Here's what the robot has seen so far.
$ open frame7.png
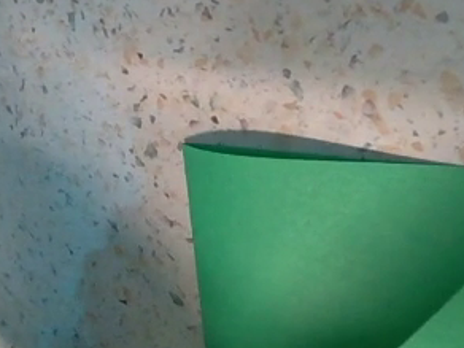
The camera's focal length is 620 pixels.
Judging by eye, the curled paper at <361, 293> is 0.109 meters from the camera.
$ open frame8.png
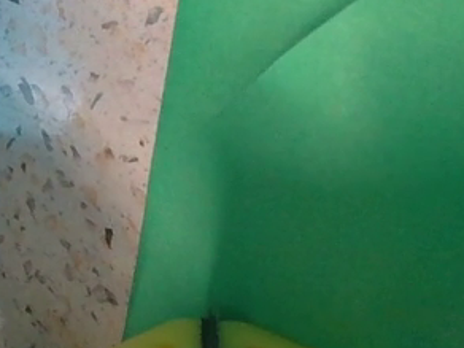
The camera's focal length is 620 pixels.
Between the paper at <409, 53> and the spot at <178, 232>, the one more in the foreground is the paper at <409, 53>.
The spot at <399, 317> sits 0.077 meters from the camera.
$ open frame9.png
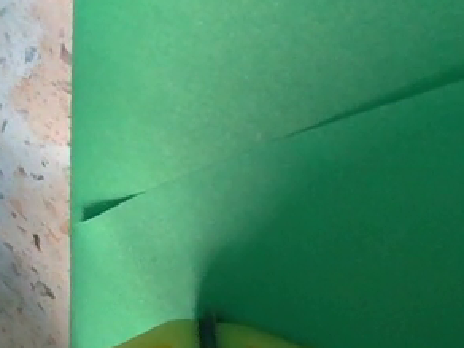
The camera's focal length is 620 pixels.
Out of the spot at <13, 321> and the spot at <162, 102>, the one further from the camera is the spot at <13, 321>.
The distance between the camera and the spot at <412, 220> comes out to 0.065 meters.
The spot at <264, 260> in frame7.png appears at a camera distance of 0.120 meters.
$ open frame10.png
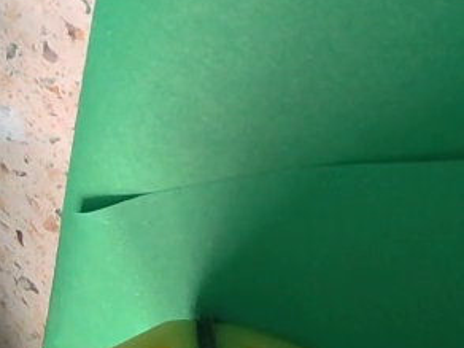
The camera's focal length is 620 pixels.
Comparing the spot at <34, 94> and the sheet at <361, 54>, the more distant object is the spot at <34, 94>.
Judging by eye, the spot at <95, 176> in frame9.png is 0.096 meters from the camera.
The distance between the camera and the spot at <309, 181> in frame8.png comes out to 0.079 meters.
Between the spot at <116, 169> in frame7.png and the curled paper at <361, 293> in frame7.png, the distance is 0.064 meters.
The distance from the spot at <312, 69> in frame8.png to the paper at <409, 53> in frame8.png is 0.012 meters.
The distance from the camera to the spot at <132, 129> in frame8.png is 0.096 meters.
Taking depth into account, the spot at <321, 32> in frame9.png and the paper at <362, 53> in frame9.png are 0.005 meters apart.
